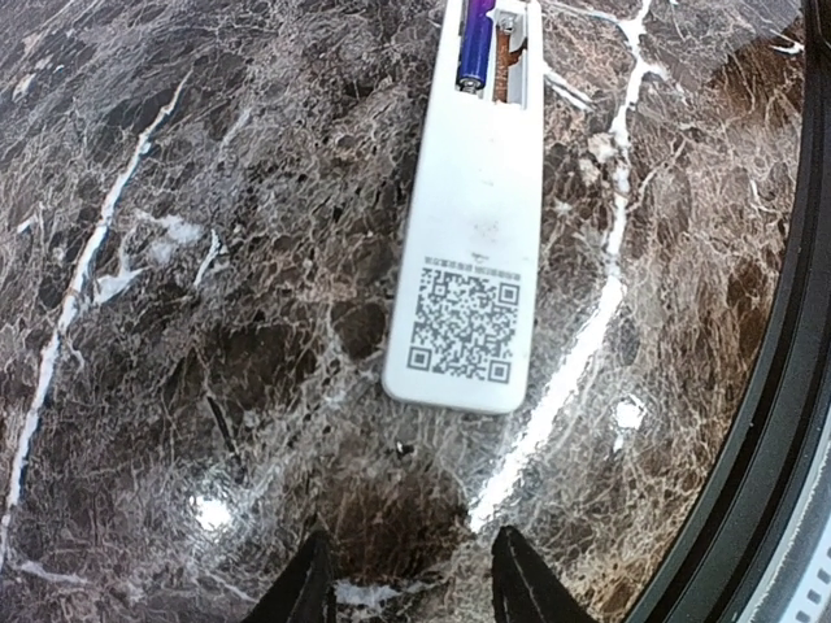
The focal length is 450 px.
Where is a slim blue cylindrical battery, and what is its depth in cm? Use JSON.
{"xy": [477, 39], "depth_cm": 12.6}
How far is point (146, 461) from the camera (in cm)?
11.4
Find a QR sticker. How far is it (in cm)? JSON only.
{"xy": [465, 312], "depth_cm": 10.8}
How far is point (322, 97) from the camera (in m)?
0.141
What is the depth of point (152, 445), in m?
0.115
